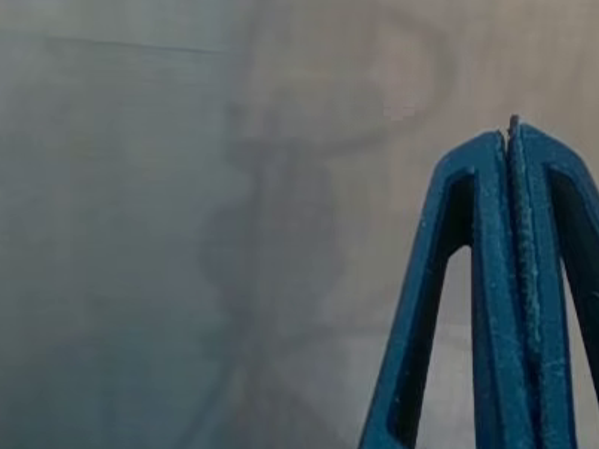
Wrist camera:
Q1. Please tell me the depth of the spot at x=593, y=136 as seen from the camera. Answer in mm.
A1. 401 mm

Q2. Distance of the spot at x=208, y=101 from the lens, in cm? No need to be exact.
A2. 43 cm

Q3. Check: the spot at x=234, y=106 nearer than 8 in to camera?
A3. No

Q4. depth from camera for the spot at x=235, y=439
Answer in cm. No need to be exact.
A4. 49 cm

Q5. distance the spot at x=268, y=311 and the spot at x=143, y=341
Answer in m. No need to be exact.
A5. 0.06 m

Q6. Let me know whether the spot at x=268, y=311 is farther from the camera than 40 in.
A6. No

